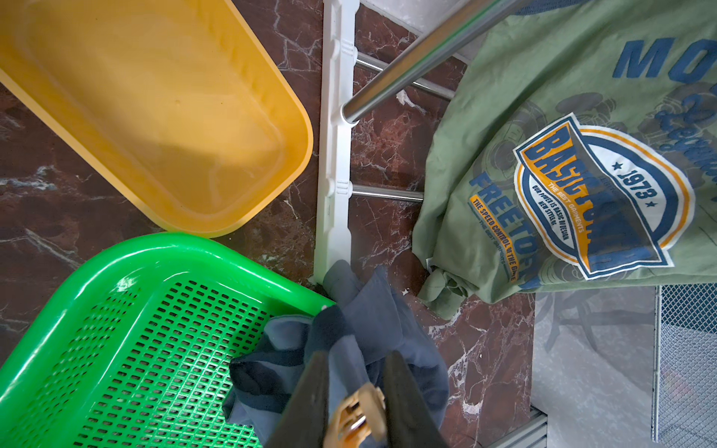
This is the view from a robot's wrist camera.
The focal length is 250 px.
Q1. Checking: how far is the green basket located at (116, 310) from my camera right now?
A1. 20.6 centimetres

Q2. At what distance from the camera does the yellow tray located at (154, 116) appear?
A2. 24.5 centimetres

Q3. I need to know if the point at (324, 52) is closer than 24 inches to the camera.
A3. yes

